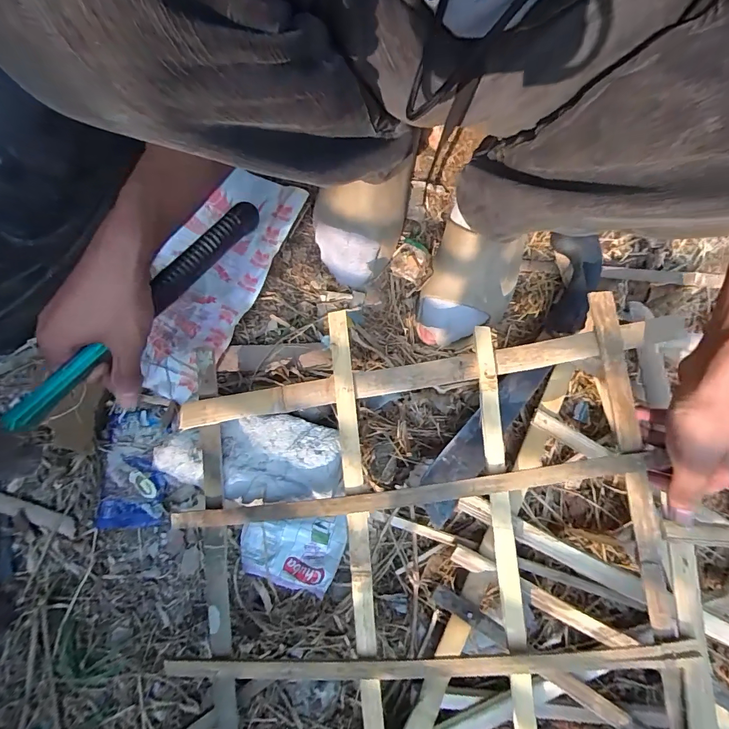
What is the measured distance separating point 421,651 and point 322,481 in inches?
8.59

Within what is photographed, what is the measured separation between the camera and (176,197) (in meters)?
0.301

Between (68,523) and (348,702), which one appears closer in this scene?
(348,702)

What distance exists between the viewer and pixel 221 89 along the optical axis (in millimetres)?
151

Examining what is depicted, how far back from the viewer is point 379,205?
46.3cm

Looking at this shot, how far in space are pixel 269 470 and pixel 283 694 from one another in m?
0.244

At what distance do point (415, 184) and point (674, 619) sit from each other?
1.805 ft

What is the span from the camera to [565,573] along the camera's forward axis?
0.415 metres

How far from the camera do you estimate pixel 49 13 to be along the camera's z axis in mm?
103

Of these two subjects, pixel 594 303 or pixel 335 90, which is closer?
pixel 335 90

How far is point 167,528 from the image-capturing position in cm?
45.7

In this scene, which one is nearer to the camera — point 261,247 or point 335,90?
point 335,90

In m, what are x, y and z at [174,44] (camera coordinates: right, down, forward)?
(-0.061, -0.103, 0.120)

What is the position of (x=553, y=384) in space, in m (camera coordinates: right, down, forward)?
(0.223, 0.023, 0.437)

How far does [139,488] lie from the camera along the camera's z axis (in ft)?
1.497

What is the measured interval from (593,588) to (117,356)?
1.741 ft

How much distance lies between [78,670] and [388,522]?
0.374 meters

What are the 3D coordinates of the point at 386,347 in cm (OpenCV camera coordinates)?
(2.9, -2.1, 47.8)

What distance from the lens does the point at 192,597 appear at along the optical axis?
0.435 m

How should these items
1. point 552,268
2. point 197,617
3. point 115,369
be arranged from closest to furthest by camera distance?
1. point 115,369
2. point 197,617
3. point 552,268

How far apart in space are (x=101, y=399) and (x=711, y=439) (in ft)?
2.012

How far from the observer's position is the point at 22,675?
0.423m

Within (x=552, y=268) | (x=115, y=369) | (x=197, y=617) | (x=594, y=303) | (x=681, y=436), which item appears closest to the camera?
(x=681, y=436)
